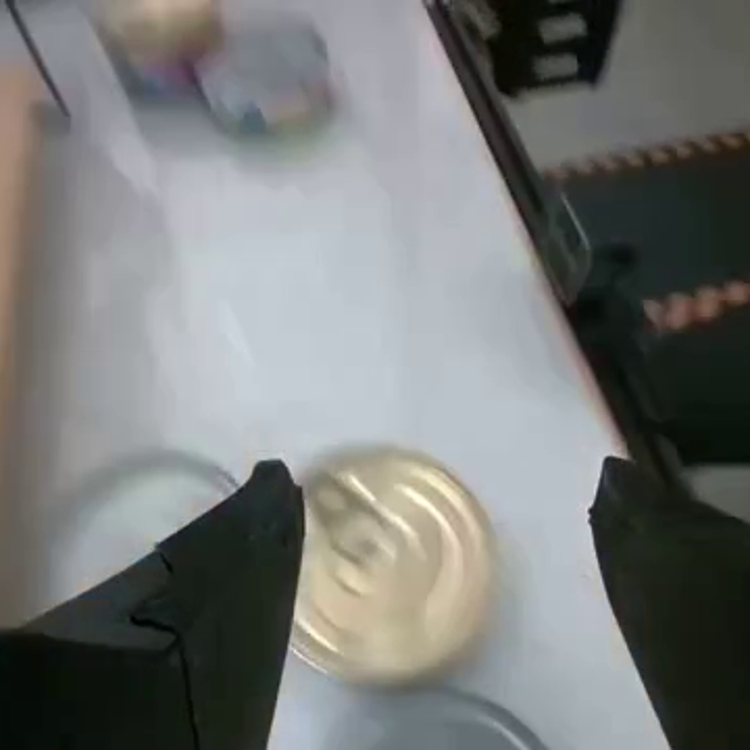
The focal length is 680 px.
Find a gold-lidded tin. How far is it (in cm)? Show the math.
Location: (388, 561)
Opposite edges: (388, 684), (403, 452)
Apparent size = sqrt((403 - 388)^2 + (684 - 452)^2) = 232 px
True size ≈ 8.5 cm
Depth = focal length * true size / apparent size = 680 * 8.5 / 232 = 24.9 cm
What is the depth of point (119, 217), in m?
0.43
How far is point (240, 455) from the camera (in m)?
0.33
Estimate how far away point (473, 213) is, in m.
0.42
